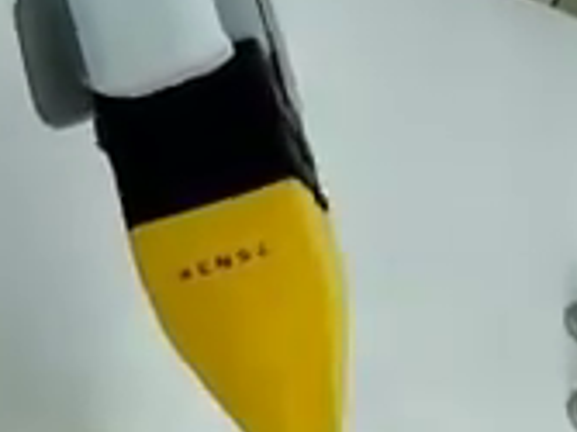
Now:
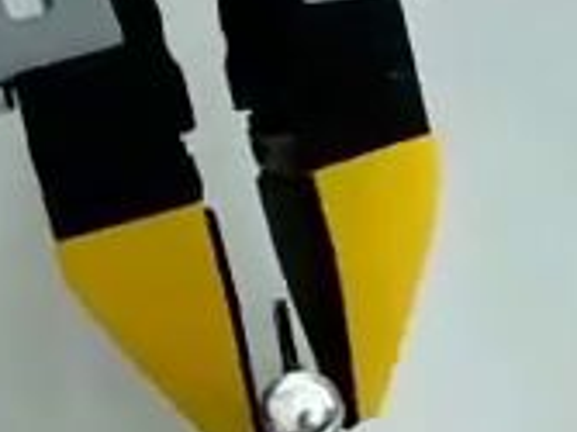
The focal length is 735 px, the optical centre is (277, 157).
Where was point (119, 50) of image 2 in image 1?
moved
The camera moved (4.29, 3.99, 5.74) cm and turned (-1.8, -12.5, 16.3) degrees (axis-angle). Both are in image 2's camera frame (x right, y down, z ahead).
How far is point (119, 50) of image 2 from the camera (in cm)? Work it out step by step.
Same point in image 1: it moved, so can't triangulate
Estimated depth ~ 9.2 cm
